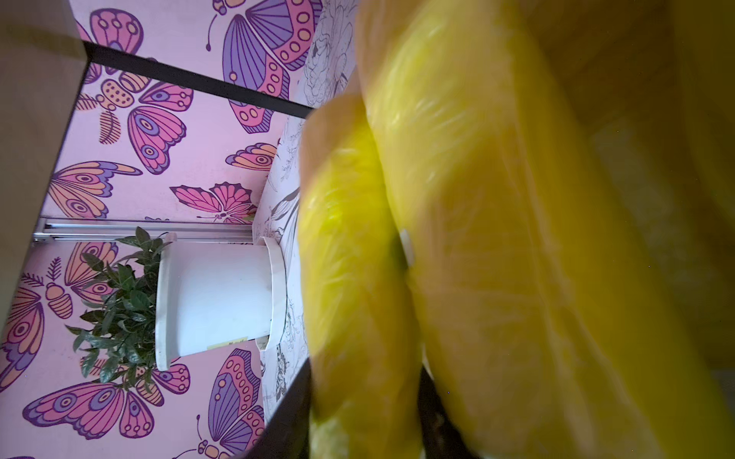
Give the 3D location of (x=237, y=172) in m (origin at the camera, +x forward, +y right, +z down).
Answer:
(0.499, -0.238, -0.095)

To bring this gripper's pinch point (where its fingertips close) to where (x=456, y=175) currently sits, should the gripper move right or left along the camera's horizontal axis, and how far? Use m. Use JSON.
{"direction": "right", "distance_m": 0.022}

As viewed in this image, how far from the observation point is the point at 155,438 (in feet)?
1.41

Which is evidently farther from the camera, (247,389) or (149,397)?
(247,389)

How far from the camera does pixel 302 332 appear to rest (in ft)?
1.00

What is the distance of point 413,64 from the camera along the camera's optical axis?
72mm

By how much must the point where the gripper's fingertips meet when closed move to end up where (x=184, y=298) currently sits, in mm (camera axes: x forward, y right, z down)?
(207, -208, 30)

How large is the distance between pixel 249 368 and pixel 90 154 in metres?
0.45

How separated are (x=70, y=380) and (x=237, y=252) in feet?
1.17

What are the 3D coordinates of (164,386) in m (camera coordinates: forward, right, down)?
(0.465, -0.354, 0.273)

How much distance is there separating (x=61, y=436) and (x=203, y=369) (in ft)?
0.61

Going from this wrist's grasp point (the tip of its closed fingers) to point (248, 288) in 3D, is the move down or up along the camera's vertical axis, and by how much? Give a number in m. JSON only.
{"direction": "down", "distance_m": 0.029}

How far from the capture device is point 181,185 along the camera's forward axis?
49.3 centimetres

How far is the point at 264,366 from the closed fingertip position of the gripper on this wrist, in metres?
0.43

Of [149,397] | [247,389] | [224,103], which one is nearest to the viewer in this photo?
[224,103]

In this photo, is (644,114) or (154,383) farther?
(154,383)

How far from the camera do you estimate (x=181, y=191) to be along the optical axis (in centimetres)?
50.6

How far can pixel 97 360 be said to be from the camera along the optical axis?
291mm

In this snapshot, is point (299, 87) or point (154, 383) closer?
point (299, 87)

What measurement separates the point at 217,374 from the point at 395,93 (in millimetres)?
608

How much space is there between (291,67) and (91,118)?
28.4cm

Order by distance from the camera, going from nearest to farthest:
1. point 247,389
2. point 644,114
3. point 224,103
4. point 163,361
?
point 644,114
point 163,361
point 224,103
point 247,389

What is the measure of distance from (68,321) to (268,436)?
0.63 metres

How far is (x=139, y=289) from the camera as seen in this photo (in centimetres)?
28.9

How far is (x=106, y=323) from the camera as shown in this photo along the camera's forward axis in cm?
27.6

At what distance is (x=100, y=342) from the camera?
0.914ft

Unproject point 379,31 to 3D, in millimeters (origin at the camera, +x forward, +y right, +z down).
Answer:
(85, 6, -59)
